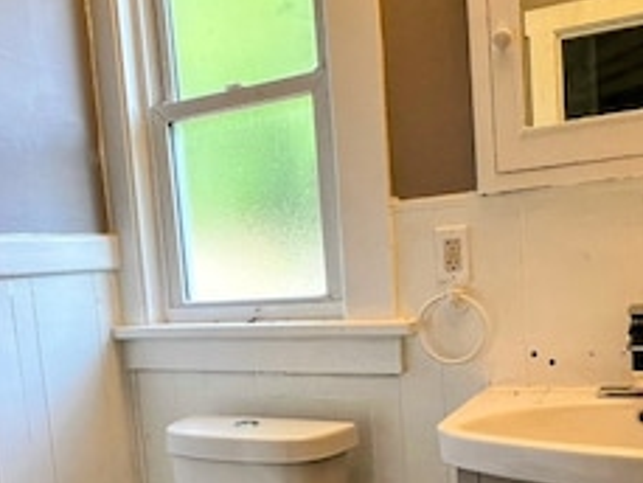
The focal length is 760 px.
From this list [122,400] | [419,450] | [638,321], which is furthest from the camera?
[122,400]

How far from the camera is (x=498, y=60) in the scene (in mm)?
1457

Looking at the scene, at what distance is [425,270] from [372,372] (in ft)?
0.79

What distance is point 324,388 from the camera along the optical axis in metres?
1.64

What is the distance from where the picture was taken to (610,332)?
139 cm

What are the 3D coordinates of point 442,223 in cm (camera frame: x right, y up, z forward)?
(24, 3, 153)

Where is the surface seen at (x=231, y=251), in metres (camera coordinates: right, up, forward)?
(-0.22, -0.03, 1.86)

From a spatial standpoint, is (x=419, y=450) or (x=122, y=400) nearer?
(x=419, y=450)

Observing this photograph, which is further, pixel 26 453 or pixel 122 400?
pixel 122 400

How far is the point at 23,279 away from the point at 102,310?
26 cm

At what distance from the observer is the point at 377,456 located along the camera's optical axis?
159cm

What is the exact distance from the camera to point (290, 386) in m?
1.68

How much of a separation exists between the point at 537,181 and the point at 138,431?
44.7 inches

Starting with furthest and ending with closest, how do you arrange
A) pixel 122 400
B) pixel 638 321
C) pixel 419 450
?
pixel 122 400 → pixel 419 450 → pixel 638 321

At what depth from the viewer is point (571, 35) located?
1.42 meters

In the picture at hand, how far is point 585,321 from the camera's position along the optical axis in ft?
4.62

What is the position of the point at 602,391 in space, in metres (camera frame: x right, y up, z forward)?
(0.50, -0.27, 1.34)

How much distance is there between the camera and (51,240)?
5.59ft

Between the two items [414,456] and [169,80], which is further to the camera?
[169,80]

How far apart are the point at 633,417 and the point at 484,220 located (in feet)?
1.51

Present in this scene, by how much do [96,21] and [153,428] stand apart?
100cm

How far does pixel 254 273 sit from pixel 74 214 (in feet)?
1.45

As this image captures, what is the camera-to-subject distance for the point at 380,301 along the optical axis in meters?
1.59
